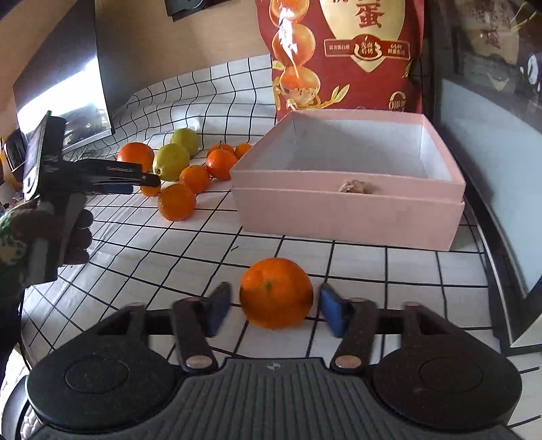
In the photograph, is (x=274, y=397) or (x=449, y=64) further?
(x=449, y=64)

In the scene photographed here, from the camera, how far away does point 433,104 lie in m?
0.295

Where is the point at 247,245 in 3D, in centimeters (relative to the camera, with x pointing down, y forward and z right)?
(1.7, 23.6, -2.6)

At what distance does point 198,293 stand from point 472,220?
10.85 inches

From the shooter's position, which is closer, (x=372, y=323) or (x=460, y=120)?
(x=372, y=323)

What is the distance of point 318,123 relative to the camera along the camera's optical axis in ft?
1.112

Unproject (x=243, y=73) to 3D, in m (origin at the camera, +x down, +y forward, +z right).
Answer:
(-0.311, 0.438, -0.064)

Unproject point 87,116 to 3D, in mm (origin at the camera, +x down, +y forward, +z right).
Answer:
(-276, 449, -466)

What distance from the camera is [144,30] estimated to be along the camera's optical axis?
407mm

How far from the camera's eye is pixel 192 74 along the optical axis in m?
0.468

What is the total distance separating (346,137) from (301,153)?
7.1 centimetres

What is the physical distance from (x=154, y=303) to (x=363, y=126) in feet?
1.093

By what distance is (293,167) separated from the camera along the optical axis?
1.111ft

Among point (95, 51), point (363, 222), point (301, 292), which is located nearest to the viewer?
point (301, 292)

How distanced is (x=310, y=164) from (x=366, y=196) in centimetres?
17.3

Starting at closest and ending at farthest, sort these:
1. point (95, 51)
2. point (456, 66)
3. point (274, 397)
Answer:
point (274, 397) < point (456, 66) < point (95, 51)

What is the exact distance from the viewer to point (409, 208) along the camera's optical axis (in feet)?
0.565

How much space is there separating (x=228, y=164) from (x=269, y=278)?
0.221 meters

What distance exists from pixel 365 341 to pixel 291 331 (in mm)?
104

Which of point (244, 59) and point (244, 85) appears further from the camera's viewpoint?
point (244, 85)

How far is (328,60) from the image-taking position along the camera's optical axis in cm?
28.9

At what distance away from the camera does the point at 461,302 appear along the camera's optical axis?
144 mm

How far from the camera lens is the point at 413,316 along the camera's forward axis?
0.074 meters
